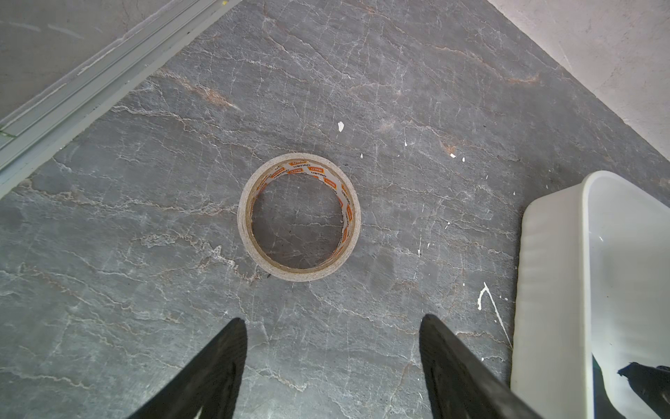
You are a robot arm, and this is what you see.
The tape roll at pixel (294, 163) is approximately 0.090 m in width.
